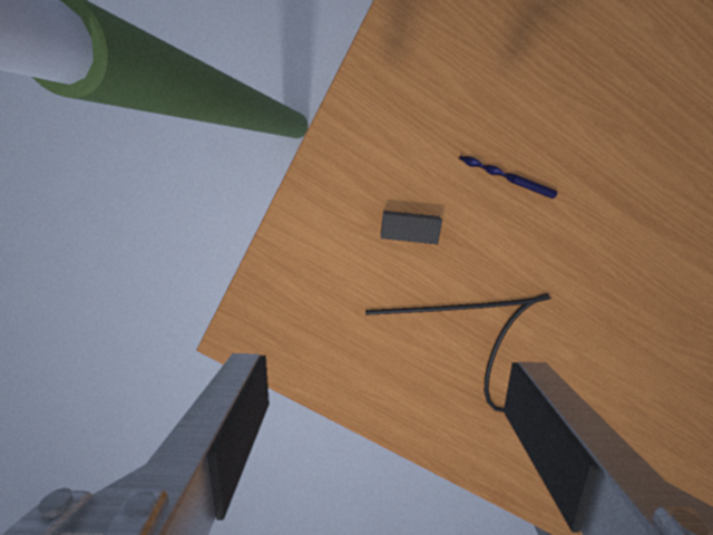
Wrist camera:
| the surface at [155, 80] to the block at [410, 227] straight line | 0.33 m |
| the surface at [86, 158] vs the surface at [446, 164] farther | the surface at [86, 158] |
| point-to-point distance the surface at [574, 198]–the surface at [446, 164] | 0.14 m |
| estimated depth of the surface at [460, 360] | 0.41 m |
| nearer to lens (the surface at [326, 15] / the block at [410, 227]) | the block at [410, 227] |
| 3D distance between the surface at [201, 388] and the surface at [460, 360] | 1.59 m |
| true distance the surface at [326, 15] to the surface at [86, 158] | 1.06 m |
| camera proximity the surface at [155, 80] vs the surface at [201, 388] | the surface at [155, 80] |
